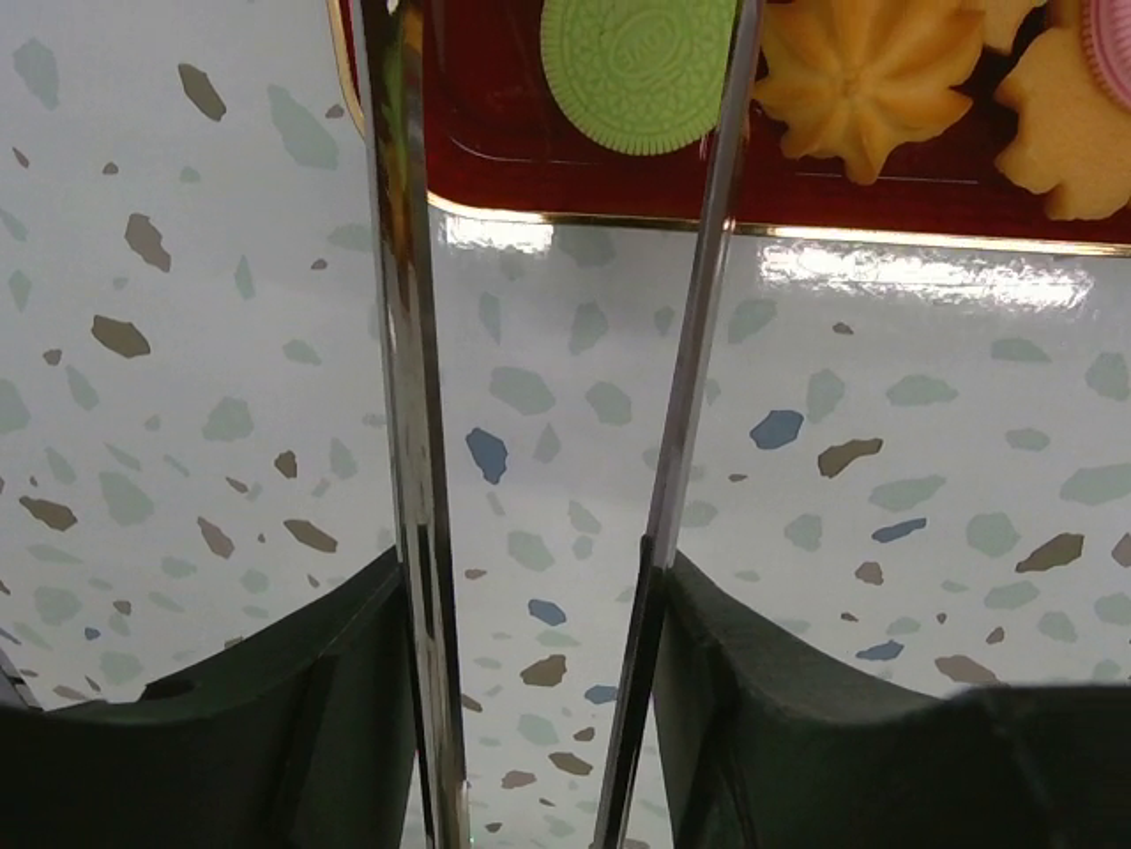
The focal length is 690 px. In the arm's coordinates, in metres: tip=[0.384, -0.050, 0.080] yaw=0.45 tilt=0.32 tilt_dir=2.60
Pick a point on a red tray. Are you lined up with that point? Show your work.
Red tray: pixel (504, 149)
Going straight down, the gripper lands at: (585, 394)
Gap right in the picture: about -0.020 m
Gap up in the picture: about 0.069 m
Picture right, in the arm's axes = (cos(yaw), sin(yaw)) = (cos(0.45), sin(0.45)) = (0.900, 0.435)
Picture up, in the arm's axes = (-sin(yaw), cos(yaw)) = (-0.435, 0.900)
Move = gap right * picture right + gap up * picture up = -0.020 * (0.900, 0.435) + 0.069 * (-0.435, 0.900) = (-0.048, 0.053) m
Goal = tip + move = (0.384, -0.050) + (-0.048, 0.053) = (0.336, 0.003) m
Length of the move = sqrt((-0.048)^2 + 0.053^2) = 0.072 m
Lined up (within 0.02 m)? 0.072 >= 0.02, so no
